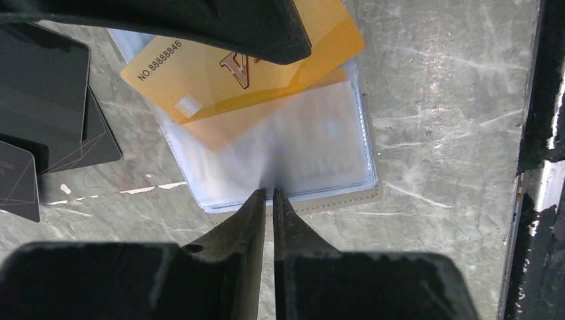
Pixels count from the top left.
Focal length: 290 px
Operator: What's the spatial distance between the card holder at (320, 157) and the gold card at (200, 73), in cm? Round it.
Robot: approximately 7 cm
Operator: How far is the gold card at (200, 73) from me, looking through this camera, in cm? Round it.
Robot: approximately 12 cm
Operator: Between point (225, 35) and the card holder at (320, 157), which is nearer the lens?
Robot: point (225, 35)
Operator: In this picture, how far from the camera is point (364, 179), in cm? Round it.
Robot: approximately 15 cm
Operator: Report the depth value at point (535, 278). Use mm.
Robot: approximately 169 mm
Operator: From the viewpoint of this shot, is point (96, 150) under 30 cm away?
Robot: yes
